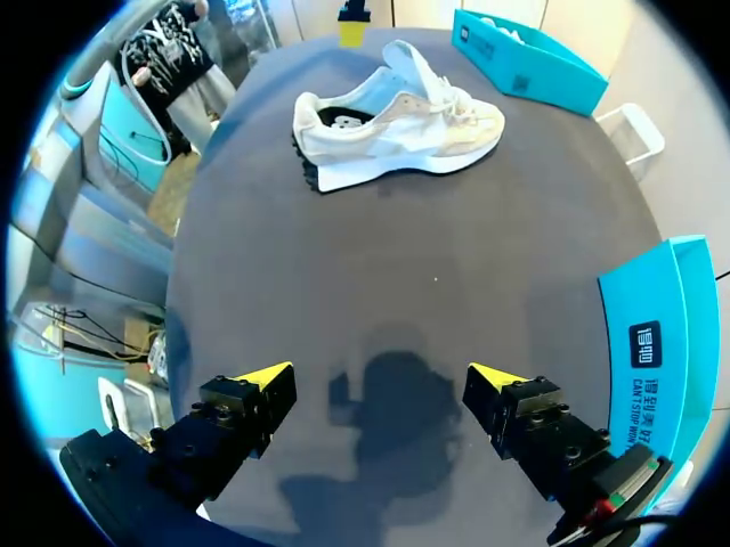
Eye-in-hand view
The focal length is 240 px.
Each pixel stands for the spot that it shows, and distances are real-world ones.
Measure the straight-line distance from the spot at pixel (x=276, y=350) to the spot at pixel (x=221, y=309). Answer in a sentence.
The spot at pixel (x=221, y=309) lies at a distance from the spot at pixel (x=276, y=350) of about 9.9 centimeters.
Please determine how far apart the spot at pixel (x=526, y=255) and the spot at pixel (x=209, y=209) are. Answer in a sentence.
The real-world distance between the spot at pixel (x=526, y=255) and the spot at pixel (x=209, y=209) is approximately 46.6 centimeters.
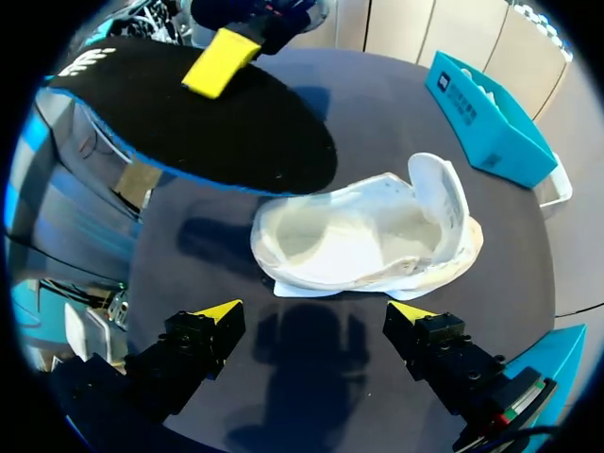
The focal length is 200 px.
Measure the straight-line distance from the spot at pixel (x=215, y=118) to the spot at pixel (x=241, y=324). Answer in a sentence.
The spot at pixel (x=241, y=324) lies at a distance from the spot at pixel (x=215, y=118) of about 11.1 centimeters.
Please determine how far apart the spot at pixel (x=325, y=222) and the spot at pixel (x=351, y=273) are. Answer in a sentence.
The real-world distance between the spot at pixel (x=325, y=222) and the spot at pixel (x=351, y=273) is approximately 6.2 centimeters.
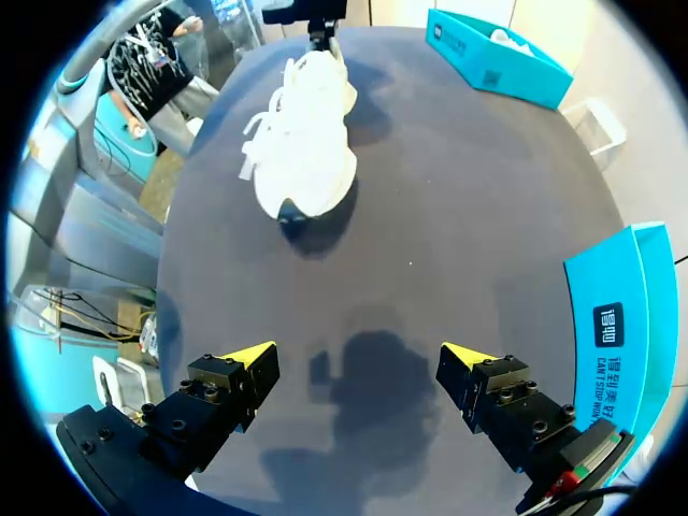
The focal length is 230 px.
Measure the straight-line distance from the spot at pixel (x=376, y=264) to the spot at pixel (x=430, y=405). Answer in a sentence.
The spot at pixel (x=430, y=405) lies at a distance from the spot at pixel (x=376, y=264) of about 17.3 centimeters.
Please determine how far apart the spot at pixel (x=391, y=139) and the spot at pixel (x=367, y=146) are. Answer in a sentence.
The real-world distance between the spot at pixel (x=391, y=139) and the spot at pixel (x=367, y=146) is approximately 4.1 centimeters.
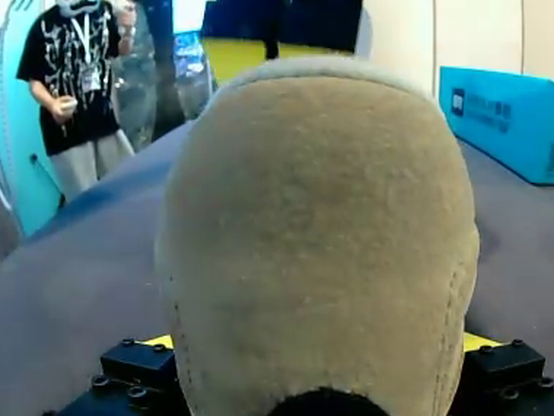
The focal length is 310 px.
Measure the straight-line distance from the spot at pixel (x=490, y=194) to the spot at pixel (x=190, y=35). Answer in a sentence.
The spot at pixel (x=190, y=35) lies at a distance from the spot at pixel (x=490, y=194) of about 219.1 centimeters.
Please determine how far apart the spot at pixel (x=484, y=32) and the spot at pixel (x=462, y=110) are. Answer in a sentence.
The real-world distance between the spot at pixel (x=484, y=32) and the spot at pixel (x=462, y=110) is approximately 199.2 centimeters.
